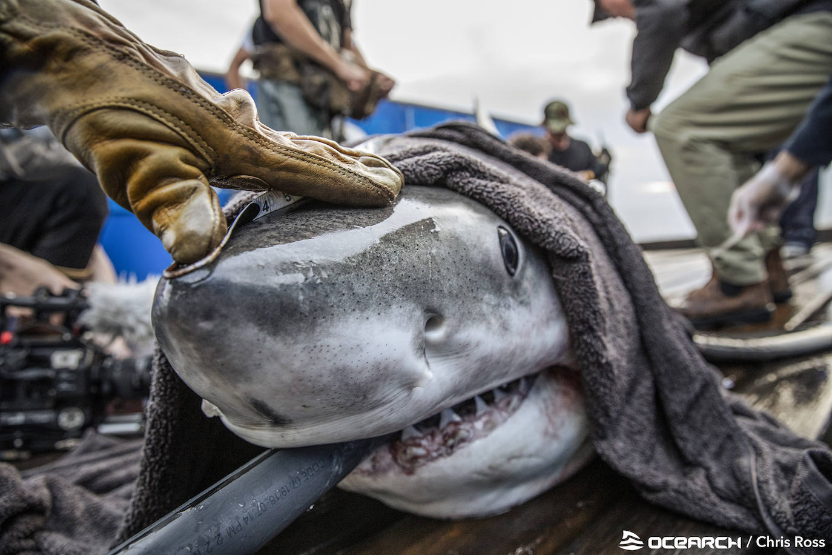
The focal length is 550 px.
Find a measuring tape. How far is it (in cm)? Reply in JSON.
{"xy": [275, 202], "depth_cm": 43.2}
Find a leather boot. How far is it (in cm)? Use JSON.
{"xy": [727, 305], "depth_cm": 171.7}
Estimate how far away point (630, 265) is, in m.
0.773
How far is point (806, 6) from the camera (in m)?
1.433
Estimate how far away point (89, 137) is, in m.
0.318
